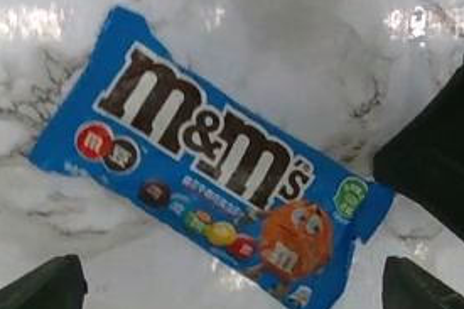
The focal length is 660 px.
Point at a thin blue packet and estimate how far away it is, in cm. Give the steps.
Position in the image: (142, 125)
Edge pixels: (76, 83), (352, 245)
Size in the image = √((352 - 76)² + (245 - 83)²) = 320 px
True size ≈ 12.3 cm
Distance from the camera = focal length × true size / size in the image = 660 × 12.3 / 320 = 25.4 cm
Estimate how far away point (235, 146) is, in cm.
24.2
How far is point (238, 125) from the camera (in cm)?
24.4
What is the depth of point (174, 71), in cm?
24.3
